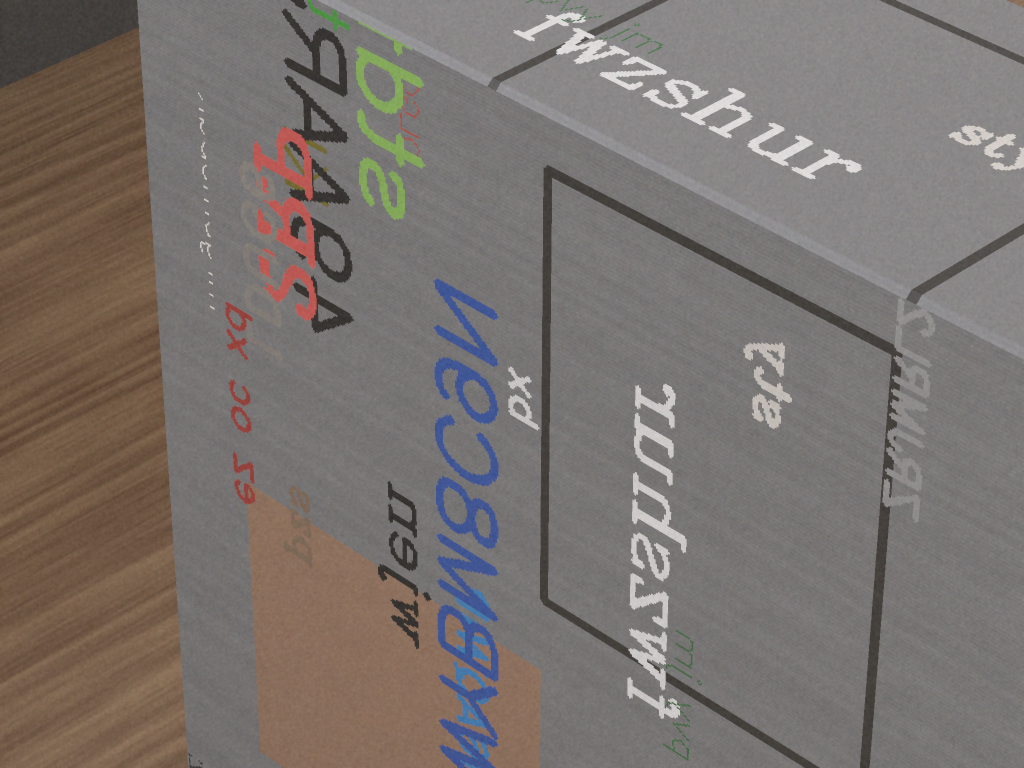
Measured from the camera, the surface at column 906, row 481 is 35 cm away.
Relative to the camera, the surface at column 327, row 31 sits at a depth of 40 cm.
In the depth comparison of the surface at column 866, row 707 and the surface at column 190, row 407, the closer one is the surface at column 866, row 707.
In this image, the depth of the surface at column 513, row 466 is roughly 40 cm.
